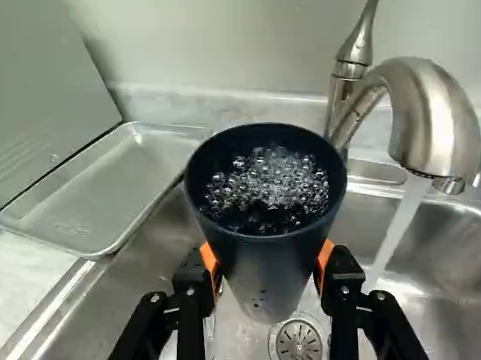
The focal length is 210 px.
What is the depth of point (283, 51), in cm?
37.0
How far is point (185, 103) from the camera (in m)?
0.461
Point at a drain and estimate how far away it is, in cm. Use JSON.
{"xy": [297, 344], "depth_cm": 39.0}
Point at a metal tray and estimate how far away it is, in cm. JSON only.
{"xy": [86, 206], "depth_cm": 35.0}
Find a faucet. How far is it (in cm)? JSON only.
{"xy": [436, 142], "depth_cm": 12.0}
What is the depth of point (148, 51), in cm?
41.7
